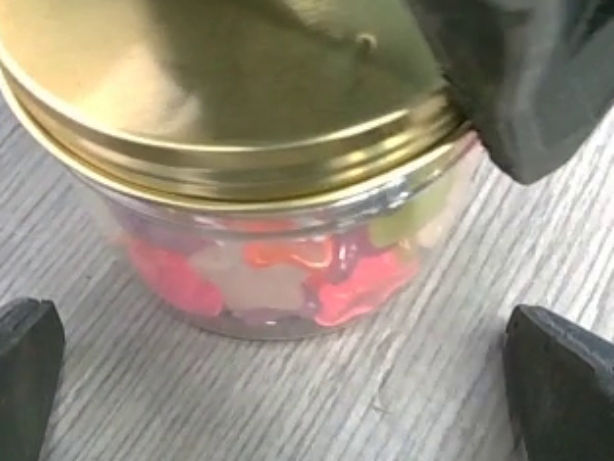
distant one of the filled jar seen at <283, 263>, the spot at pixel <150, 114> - The filled jar seen at <283, 263>
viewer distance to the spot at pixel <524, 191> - 16.9 centimetres
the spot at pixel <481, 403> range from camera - 14.9 centimetres
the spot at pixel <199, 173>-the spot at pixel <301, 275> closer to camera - The spot at pixel <199, 173>
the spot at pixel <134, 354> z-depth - 15.4 centimetres
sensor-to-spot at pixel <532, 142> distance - 9.6 centimetres
